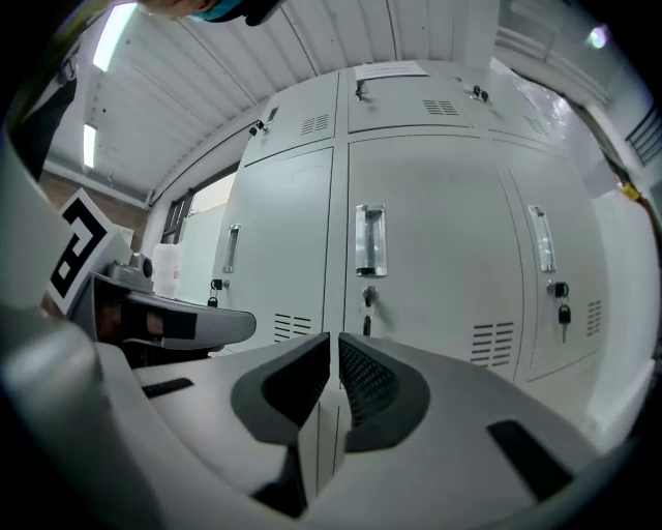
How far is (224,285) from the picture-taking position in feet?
0.975

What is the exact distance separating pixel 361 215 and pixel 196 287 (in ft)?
7.457

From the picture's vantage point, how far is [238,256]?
0.299 metres

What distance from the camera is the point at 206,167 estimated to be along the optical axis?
71.88 inches

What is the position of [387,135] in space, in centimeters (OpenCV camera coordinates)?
(10.1, -23.7, 24.5)

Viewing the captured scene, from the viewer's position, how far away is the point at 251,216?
0.308 meters

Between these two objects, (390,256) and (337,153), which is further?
(337,153)

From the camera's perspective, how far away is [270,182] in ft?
1.021

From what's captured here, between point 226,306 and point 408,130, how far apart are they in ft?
1.672

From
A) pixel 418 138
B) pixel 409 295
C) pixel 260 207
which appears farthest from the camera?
pixel 260 207

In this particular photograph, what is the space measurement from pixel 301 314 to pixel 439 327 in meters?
0.195

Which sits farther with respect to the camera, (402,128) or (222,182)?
(222,182)

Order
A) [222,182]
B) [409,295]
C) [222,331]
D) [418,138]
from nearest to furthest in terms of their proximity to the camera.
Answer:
[222,331] → [409,295] → [418,138] → [222,182]

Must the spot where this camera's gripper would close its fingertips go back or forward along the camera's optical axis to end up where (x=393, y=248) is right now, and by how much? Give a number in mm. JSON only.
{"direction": "forward", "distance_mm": 102}

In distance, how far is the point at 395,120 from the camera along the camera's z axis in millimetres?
246

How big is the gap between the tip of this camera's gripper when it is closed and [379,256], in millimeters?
139

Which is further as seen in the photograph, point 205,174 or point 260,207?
point 205,174

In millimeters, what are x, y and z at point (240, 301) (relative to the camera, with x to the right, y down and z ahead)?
(-183, 83, 277)

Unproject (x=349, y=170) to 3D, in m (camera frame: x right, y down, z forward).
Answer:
(0.027, -0.157, 0.255)

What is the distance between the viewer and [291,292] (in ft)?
0.800

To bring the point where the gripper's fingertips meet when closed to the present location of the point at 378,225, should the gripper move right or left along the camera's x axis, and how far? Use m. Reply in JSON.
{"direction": "right", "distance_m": 0.071}

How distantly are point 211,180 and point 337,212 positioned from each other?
2944 millimetres

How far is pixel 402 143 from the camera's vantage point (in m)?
0.232

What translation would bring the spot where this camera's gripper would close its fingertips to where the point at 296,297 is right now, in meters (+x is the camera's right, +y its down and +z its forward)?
(-0.052, 0.007, 0.133)

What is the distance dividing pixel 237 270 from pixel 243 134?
6.677ft

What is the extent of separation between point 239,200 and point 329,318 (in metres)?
0.341

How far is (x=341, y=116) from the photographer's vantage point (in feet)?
0.958
